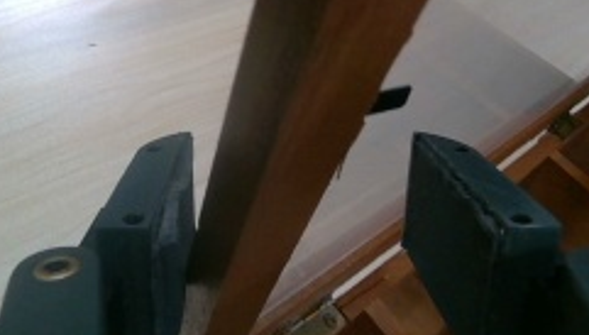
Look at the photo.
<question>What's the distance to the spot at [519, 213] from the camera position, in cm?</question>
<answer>7.6 cm</answer>
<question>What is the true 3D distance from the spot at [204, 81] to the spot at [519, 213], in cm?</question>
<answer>22.2 cm</answer>
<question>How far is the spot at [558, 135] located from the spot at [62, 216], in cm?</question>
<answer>22.5 cm</answer>
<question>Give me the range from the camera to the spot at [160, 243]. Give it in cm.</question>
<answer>7.5 cm</answer>
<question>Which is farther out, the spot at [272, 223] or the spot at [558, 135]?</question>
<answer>the spot at [558, 135]</answer>
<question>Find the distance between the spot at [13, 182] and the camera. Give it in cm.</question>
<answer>20.9 cm</answer>
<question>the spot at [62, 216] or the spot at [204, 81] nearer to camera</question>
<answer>the spot at [62, 216]</answer>
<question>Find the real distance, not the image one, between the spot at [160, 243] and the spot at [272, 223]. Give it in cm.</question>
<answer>1.7 cm</answer>
